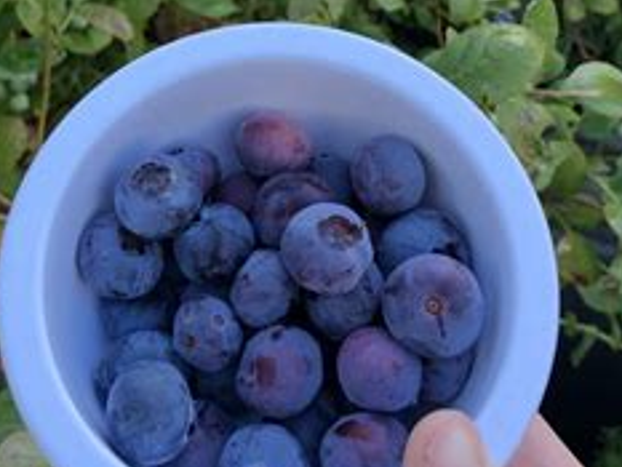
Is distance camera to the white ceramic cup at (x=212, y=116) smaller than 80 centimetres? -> yep
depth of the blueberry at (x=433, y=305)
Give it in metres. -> Depth: 0.330 metres.
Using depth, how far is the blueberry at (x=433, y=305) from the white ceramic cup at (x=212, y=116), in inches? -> approx 2.1 inches
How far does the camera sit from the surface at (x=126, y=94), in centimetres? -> Somewhere near 34.5 centimetres.
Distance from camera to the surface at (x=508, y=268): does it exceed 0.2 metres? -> yep
